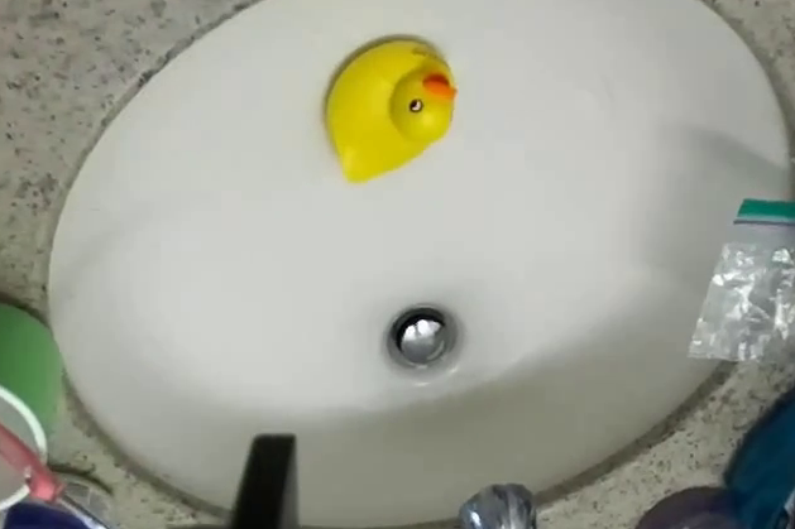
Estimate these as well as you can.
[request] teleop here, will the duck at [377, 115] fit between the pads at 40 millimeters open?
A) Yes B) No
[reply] B) No
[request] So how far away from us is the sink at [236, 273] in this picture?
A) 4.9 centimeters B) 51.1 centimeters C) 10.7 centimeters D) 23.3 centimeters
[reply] B) 51.1 centimeters
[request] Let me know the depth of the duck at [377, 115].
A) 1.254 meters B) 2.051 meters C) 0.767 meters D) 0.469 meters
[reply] D) 0.469 meters
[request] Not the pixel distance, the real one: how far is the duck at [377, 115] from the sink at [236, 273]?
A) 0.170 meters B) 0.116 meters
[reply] B) 0.116 meters
